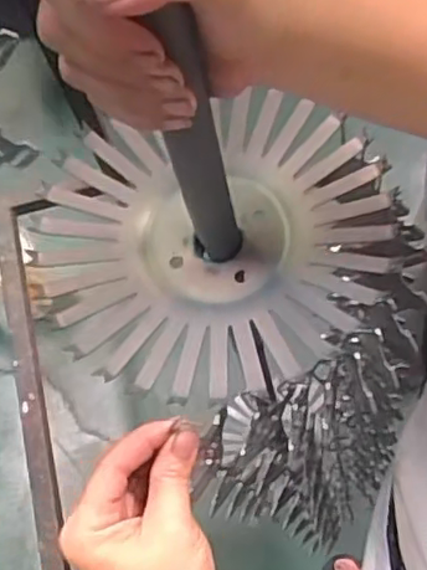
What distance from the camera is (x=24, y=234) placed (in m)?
1.39

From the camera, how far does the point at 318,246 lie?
42.0 cm

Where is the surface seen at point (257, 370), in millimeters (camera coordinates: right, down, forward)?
(25, 48, 410)

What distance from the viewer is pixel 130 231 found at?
440mm

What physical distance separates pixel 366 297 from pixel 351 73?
0.12 m

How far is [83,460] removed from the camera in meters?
1.38

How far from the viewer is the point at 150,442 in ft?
1.25

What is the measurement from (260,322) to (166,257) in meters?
0.07

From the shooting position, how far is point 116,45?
0.872 feet

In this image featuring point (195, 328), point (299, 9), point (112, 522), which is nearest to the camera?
point (299, 9)

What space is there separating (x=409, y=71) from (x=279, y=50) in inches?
2.49

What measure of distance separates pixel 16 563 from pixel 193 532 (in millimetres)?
1067

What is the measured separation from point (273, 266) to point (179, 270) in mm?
56

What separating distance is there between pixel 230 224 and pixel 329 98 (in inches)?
4.05

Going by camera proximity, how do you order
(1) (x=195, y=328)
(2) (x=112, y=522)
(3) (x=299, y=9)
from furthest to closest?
(1) (x=195, y=328), (2) (x=112, y=522), (3) (x=299, y=9)

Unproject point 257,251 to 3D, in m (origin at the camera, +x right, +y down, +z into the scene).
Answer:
(0.027, -0.020, 0.441)

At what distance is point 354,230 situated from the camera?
1.375ft

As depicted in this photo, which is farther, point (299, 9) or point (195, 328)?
point (195, 328)

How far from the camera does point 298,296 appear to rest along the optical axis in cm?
40.7

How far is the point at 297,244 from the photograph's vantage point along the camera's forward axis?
42.7 cm

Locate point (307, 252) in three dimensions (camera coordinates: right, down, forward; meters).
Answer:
(0.054, -0.018, 0.422)
